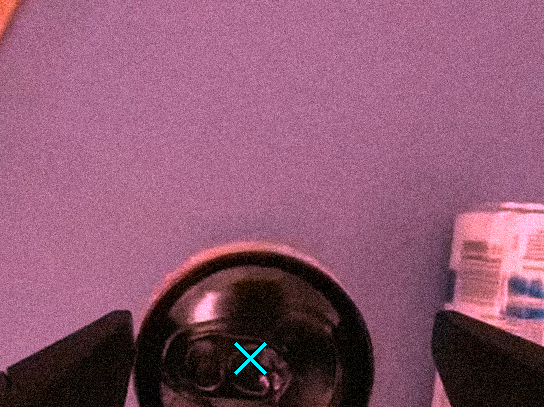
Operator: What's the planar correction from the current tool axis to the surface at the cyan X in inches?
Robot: Correction is 0.3 inches to the left and 0.3 inches down.
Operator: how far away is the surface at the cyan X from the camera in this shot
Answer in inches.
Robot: The surface at the cyan X sits about 4.5 inches away.
